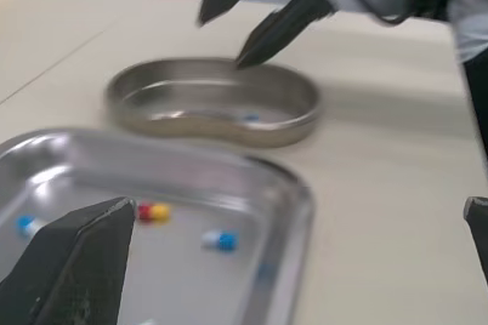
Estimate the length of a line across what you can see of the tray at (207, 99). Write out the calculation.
True span ≈ 16.6 cm
Edge pixels: (107, 89), (320, 111)
Span in the image = sqrt((320 - 107)^2 + (111 - 89)^2) = 214 px
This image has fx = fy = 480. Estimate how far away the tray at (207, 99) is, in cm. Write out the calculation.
Distance = focal length * true span / span in the image = 480 * 16.6 / 214 = 37.2 cm
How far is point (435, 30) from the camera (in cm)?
65.0
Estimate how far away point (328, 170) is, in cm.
33.8
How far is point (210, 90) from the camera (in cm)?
41.7
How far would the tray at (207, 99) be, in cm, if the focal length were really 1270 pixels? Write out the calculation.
Distance = focal length * true span / span in the image = 1270 * 16.6 / 214 = 98.5 cm
